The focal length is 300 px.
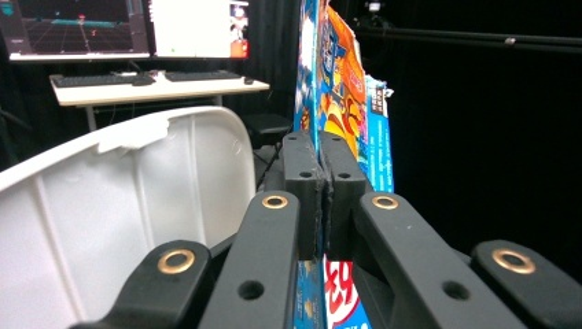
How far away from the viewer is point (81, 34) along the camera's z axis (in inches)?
57.71

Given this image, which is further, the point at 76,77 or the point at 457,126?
the point at 76,77

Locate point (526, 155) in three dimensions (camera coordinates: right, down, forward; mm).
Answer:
(762, -30, 957)

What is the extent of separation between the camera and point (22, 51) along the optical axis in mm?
1344

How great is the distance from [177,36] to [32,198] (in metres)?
1.974

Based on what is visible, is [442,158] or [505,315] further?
[442,158]

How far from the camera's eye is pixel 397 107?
4.471ft

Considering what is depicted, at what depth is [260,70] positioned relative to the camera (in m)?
2.336

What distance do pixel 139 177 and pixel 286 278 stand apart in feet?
0.272

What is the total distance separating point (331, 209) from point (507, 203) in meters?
1.193

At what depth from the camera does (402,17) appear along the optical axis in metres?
1.283

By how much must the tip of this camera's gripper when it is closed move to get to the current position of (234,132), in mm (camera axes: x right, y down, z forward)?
(-37, -14, 63)

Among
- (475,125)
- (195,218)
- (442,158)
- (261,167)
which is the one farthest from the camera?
(261,167)

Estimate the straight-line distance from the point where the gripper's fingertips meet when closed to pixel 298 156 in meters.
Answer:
0.009

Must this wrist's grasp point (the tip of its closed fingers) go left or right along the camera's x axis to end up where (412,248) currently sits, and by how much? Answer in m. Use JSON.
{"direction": "right", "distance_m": 0.020}

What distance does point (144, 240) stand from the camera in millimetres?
122

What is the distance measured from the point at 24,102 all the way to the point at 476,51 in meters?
2.033

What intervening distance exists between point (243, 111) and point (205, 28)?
0.682 metres

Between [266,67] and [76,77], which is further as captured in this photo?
[266,67]

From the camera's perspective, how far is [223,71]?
2034 mm

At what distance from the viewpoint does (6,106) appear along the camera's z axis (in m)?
1.433

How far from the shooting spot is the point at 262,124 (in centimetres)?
212.3

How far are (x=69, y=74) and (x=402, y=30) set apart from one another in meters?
1.629

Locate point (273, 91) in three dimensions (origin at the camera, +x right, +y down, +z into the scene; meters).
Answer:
(-0.139, -0.594, 2.404)

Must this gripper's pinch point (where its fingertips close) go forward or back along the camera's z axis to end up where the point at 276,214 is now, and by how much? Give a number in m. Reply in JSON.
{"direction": "back", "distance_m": 0.035}

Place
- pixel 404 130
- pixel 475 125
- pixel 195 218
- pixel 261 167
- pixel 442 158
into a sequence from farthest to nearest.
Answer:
pixel 261 167 → pixel 404 130 → pixel 442 158 → pixel 475 125 → pixel 195 218

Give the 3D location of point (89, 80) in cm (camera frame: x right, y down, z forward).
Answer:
(-99.7, -42.0, 146.5)
